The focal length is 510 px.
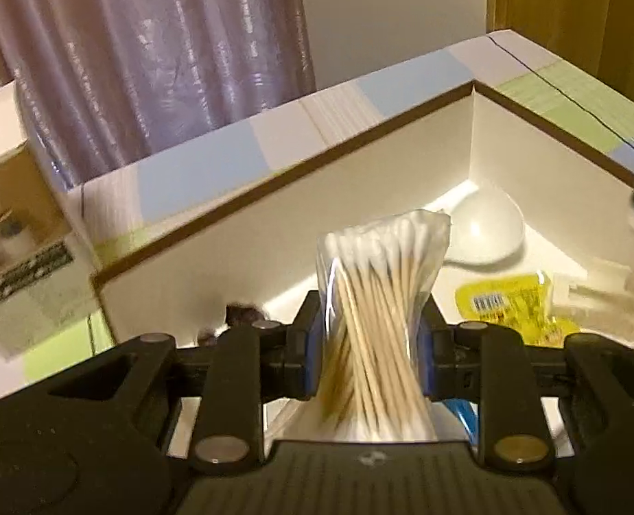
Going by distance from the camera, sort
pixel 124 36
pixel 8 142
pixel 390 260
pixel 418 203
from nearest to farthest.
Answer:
pixel 390 260 < pixel 8 142 < pixel 418 203 < pixel 124 36

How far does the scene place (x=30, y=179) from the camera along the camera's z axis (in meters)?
0.334

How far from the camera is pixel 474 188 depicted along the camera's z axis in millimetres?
479

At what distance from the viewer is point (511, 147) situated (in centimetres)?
40.5

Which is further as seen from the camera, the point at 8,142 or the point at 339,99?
the point at 339,99

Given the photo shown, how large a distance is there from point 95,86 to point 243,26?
0.467 metres

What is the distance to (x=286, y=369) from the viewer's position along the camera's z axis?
0.340 ft

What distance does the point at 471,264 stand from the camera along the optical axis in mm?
423

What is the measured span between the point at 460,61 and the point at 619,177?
1.260 feet

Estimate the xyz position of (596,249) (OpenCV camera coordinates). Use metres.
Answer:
(0.228, -0.001, 0.376)

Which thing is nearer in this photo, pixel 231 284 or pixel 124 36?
pixel 231 284

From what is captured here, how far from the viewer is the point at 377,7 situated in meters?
0.963

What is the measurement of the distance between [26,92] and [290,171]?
1.191 m

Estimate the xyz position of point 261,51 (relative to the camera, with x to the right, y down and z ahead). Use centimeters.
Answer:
(-17.9, -61.4, 145.2)

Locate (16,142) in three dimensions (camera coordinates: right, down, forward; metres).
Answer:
(-0.220, -0.074, 0.318)

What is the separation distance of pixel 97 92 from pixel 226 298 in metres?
1.182

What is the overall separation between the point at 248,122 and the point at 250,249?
27.8 centimetres

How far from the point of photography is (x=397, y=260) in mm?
147

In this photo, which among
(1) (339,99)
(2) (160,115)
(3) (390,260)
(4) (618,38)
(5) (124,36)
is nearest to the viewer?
(3) (390,260)

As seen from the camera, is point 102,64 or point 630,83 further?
point 102,64

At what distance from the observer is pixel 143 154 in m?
1.542

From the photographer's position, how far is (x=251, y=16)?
4.458ft

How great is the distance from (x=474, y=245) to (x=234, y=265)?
19.9cm
